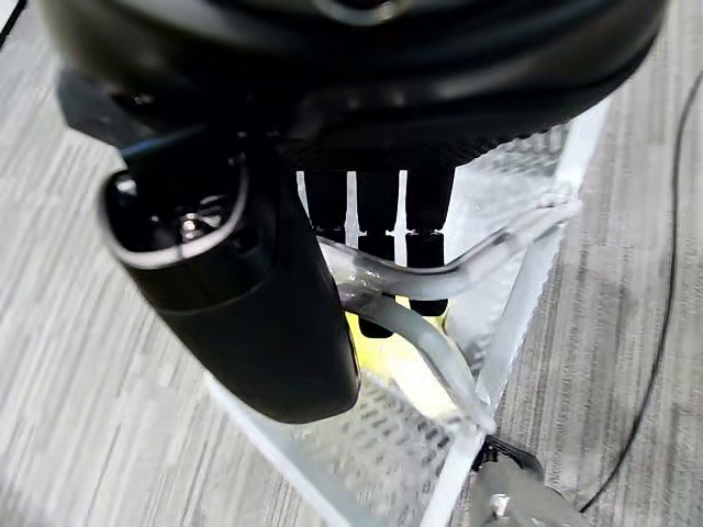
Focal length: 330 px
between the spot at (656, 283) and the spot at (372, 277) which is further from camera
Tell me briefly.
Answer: The spot at (656, 283) is further.
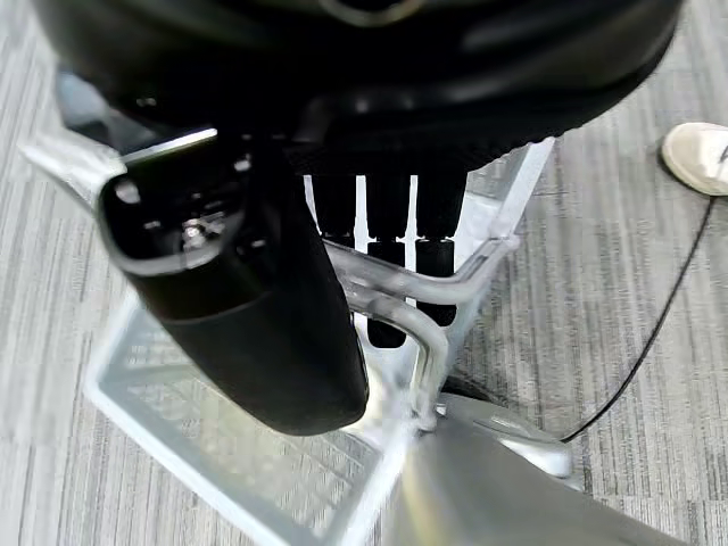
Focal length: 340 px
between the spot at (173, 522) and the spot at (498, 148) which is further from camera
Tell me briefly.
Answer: The spot at (173, 522) is further.
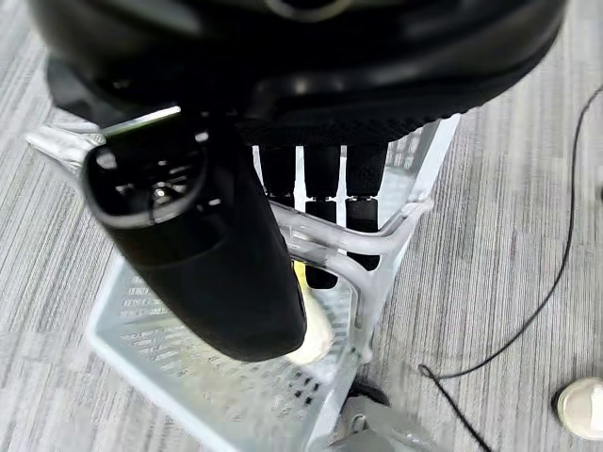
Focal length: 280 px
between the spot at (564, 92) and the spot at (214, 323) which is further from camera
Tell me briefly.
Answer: The spot at (564, 92) is further.
